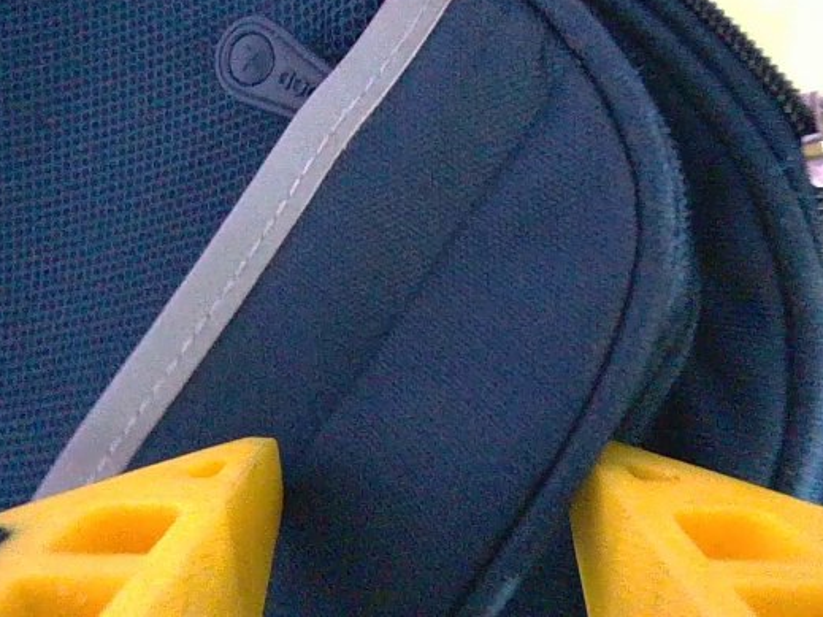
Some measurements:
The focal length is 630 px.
The lateral and vertical move bringing the gripper in line with the large dark navy fabric backpack seen at (365, 160) is 9 mm to the left and 36 mm up.
In the pointing direction, the distance still to close between the jaws and the large dark navy fabric backpack seen at (365, 160) is 19 mm.
